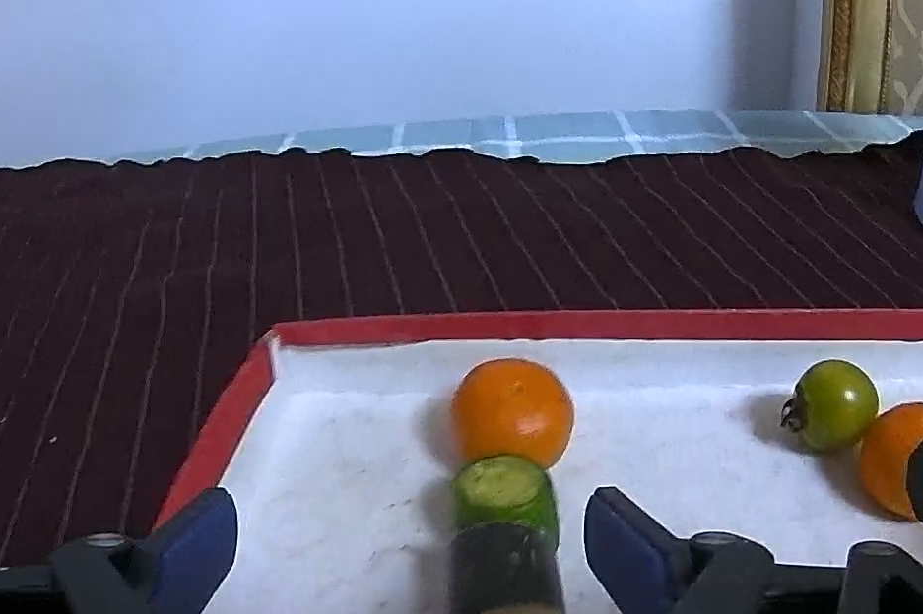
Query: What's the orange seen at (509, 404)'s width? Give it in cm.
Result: My estimate is 4.2 centimetres.
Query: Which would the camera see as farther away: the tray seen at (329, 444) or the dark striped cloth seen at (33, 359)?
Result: the dark striped cloth
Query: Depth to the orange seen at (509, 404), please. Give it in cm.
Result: Roughly 24.3 centimetres.
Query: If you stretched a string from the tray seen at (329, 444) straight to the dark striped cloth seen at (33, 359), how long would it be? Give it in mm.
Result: Roughly 184 millimetres in a straight line.
